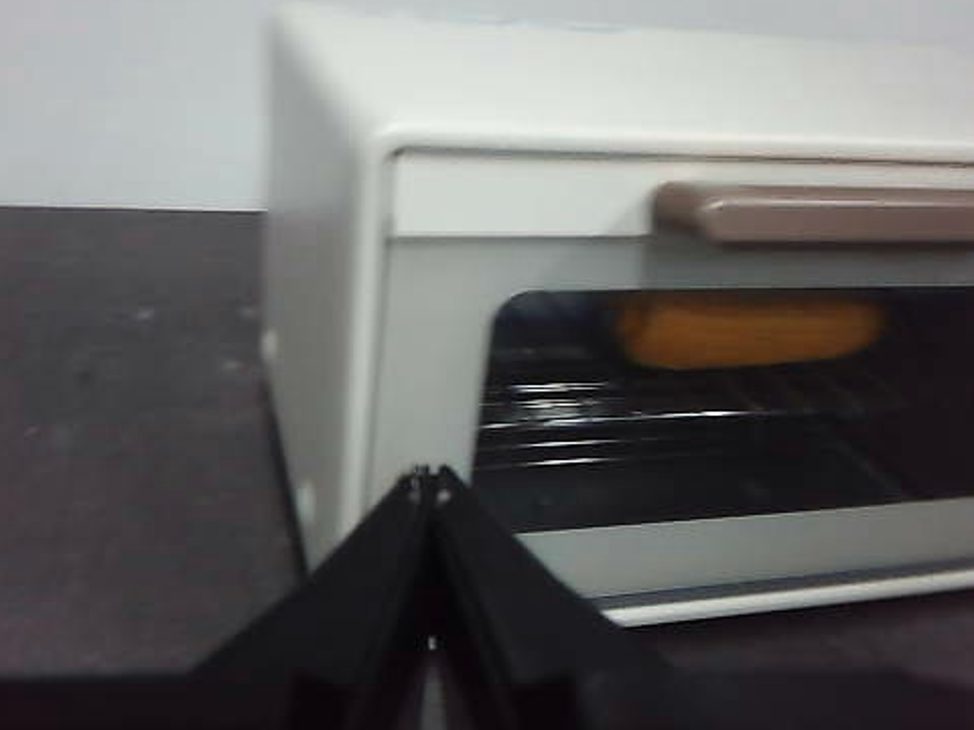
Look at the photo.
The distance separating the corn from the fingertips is 283 mm.
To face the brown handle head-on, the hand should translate 111 mm to the right and 11 mm up.
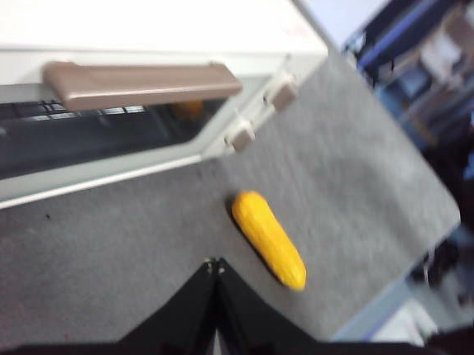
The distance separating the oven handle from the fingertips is 144 mm.
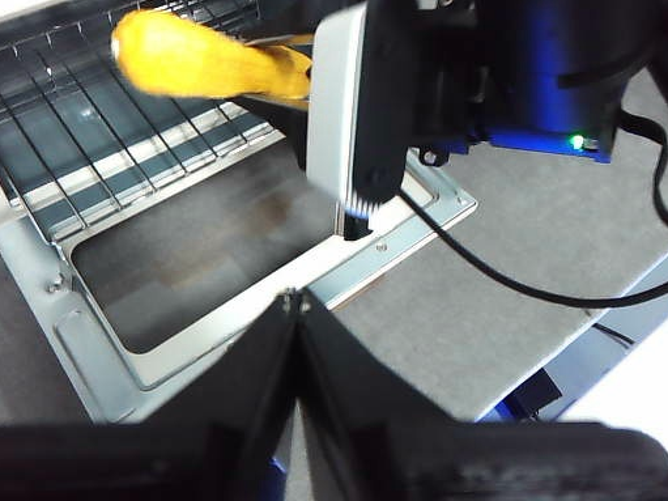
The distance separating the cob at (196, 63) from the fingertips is 130 mm.
